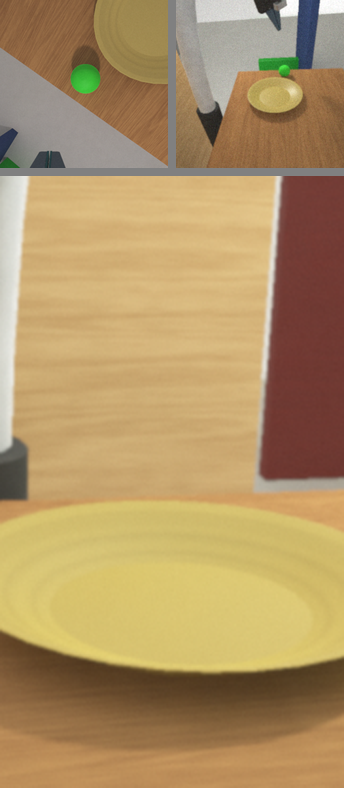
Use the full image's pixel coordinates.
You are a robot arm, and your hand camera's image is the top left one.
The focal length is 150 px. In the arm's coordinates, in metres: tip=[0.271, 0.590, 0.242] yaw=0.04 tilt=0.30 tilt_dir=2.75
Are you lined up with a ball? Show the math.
Ball: at (85, 78)
Going straight down, the gripper lands at: (84, 98)
Offset right in the picture ~ 0.007 m
Offset up in the picture ~ 0.047 m
Picture right, in the arm's axes = (cos(yaw), sin(yaw)) = (cos(0.04), sin(0.04)) = (0.999, 0.040)
Picture up, in the arm's axes = (-sin(yaw), cos(yaw)) = (-0.040, 0.999)
Move = offset right * picture right + offset up * picture up = 0.007 * (0.999, 0.040) + 0.047 * (-0.040, 0.999) = (0.005, 0.047) m
New position = tip + move = (0.271, 0.590) + (0.005, 0.047) = (0.276, 0.637) m
Length of the move = sqrt(0.005**2 + 0.047**2) = 0.047 m
Lined up (within 0.02 m)? 0.047 >= 0.02, so no
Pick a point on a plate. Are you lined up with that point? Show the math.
Plate: at (138, 38)
Going straight down, the gripper lands at: (84, 98)
Offset right in the picture ~ 0.096 m
Offset up in the picture ~ 0.122 m
Picture right, in the arm's axes = (cos(yaw), sin(yaw)) = (cos(0.04), sin(0.04)) = (0.999, 0.040)
Picture up, in the arm's axes = (-sin(yaw), cos(yaw)) = (-0.040, 0.999)
Move = offset right * picture right + offset up * picture up = 0.096 * (0.999, 0.040) + 0.122 * (-0.040, 0.999) = (0.091, 0.126) m
New position = tip + move = (0.271, 0.590) + (0.091, 0.126) = (0.362, 0.716) m
Length of the move = sqrt(0.091**2 + 0.126**2) = 0.155 m
Lined up (within 0.02 m)? 0.155 >= 0.02, so no
